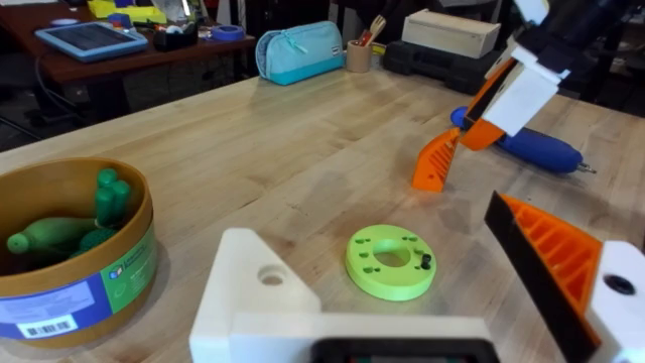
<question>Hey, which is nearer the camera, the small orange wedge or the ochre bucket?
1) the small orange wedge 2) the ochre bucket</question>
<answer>2</answer>
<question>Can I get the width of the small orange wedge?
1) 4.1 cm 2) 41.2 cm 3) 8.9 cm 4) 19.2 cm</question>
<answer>1</answer>
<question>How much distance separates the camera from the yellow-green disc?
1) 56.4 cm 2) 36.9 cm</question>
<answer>2</answer>
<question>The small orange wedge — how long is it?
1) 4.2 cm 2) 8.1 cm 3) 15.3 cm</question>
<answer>2</answer>
